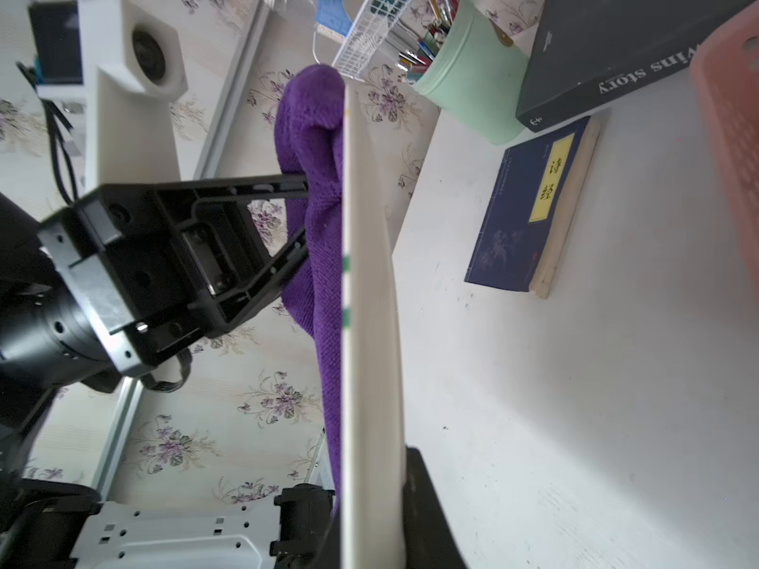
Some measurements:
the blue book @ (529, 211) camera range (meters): 0.38
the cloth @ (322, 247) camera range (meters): 0.14
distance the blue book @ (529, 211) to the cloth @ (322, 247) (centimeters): 32
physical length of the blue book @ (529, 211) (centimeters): 19
